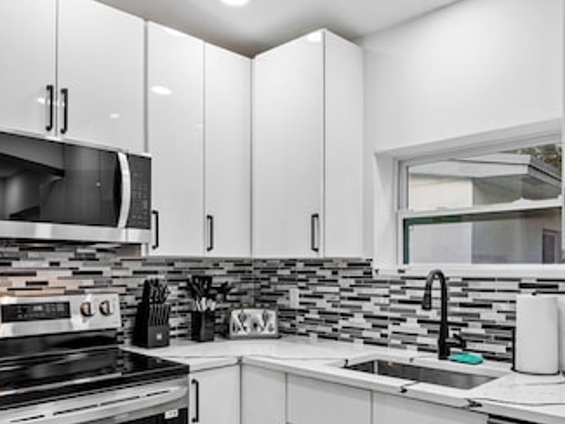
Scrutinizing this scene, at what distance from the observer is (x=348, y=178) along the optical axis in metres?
2.70

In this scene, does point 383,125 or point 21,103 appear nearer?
point 21,103

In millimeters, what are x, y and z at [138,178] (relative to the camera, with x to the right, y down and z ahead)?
(-616, -140, 2404)

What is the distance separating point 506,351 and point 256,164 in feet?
4.89

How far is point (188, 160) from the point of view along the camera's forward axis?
8.73 feet

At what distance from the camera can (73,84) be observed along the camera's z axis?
89.7 inches

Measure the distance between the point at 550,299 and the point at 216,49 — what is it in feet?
6.22

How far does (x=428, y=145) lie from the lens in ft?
8.38

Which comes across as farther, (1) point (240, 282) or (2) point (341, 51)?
(1) point (240, 282)

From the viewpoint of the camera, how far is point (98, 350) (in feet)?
8.11

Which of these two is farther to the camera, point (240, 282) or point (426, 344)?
point (240, 282)

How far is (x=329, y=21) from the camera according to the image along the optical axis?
2.72 m

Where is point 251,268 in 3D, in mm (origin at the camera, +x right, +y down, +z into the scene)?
(-186, 343, 3310)

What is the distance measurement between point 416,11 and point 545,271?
1.28m

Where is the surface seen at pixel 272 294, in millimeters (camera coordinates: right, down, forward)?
(-60, 485, 3215)

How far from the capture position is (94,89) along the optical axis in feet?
7.69

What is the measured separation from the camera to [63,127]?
222cm

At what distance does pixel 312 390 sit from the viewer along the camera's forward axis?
6.99ft

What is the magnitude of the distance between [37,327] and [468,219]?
1959 mm

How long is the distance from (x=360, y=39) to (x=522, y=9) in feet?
2.69

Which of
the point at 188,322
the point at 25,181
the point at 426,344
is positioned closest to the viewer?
the point at 25,181

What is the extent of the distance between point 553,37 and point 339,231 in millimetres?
1176

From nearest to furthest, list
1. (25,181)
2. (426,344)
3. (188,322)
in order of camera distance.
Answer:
(25,181)
(426,344)
(188,322)
